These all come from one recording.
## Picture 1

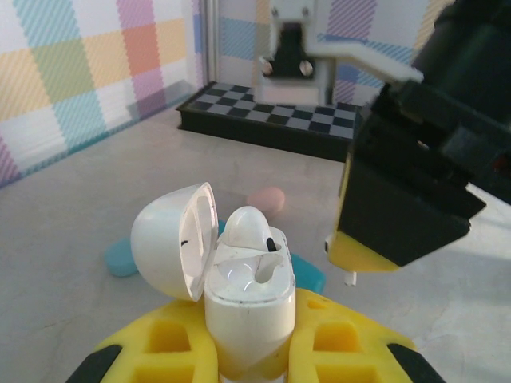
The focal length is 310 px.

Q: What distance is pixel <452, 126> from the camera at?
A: 11.0 cm.
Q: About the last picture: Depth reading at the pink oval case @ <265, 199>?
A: 43.5 cm.
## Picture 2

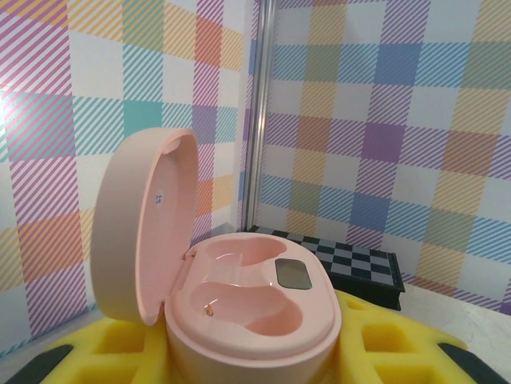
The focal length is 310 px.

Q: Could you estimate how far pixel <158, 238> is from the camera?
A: 8.7 cm.
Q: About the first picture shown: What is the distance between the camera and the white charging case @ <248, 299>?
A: 6.0 cm.
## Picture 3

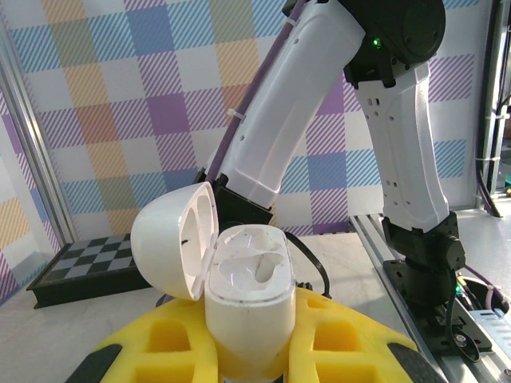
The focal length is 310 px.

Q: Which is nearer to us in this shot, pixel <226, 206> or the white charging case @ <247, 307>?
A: The white charging case @ <247, 307>.
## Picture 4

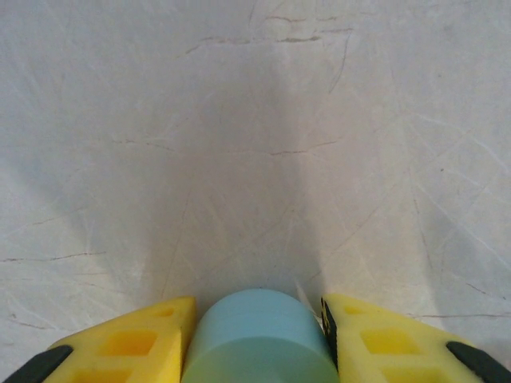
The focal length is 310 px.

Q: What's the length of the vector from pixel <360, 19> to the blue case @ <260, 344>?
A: 7.7 cm.
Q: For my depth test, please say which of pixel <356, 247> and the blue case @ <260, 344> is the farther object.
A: Pixel <356, 247>.
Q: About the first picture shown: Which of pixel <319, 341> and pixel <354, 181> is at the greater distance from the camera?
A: Pixel <354, 181>.
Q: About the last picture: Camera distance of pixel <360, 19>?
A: 7.3 cm.
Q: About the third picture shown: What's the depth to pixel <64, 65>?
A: 69.7 cm.
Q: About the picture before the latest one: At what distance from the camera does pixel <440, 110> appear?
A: 67.2 cm.
